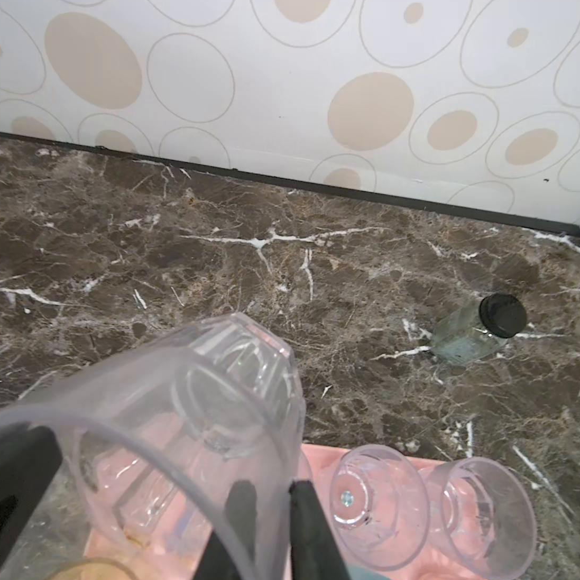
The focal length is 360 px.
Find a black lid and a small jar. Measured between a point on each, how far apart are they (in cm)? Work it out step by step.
Black lid: pixel (502, 312), depth ≈ 35.0 cm
Small jar: pixel (474, 332), depth ≈ 37.2 cm
Gap across the image ≈ 2.6 cm
Depth gap = 37.2 - 35.0 = 2.2 cm
Total distance = sqrt(gap across the image^2 + depth gap^2) = sqrt(2.6^2 + 2.2^2) = 3.4 cm
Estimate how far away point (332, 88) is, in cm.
42.5
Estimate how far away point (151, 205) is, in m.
0.466
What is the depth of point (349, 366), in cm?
42.1
